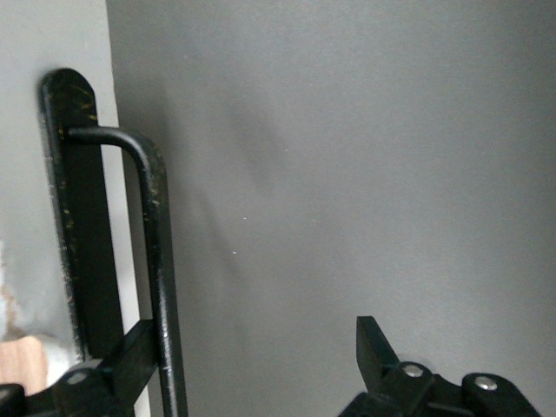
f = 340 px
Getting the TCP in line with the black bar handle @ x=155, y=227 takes 3.6 centimeters left and 6.0 centimeters up.
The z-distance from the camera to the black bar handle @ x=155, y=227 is 12.6 centimeters.
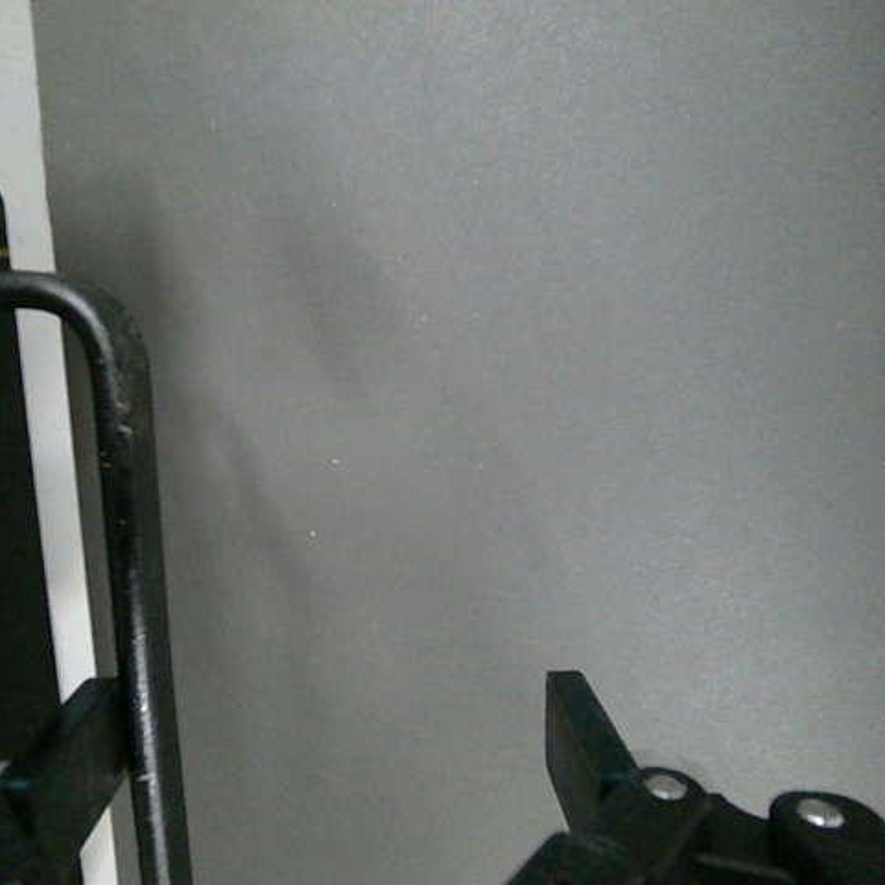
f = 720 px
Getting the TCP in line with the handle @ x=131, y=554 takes 3.6 centimeters left and 4.6 centimeters up.
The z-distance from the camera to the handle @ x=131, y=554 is 13.1 centimeters.
